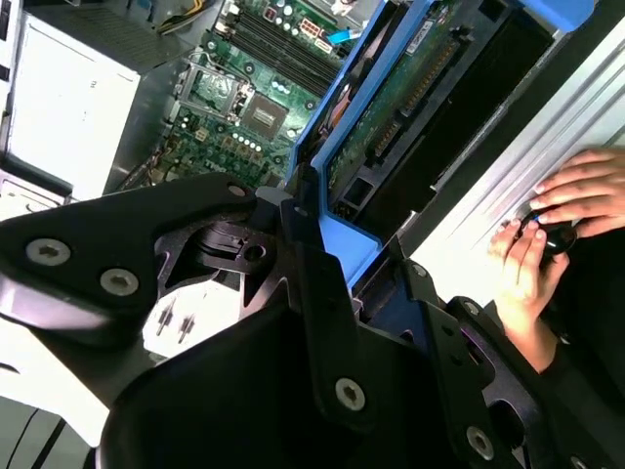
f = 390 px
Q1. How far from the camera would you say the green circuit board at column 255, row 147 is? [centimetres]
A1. 45.0

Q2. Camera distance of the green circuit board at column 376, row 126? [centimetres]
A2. 13.1

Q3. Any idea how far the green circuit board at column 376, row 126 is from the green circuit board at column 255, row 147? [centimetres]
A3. 33.6

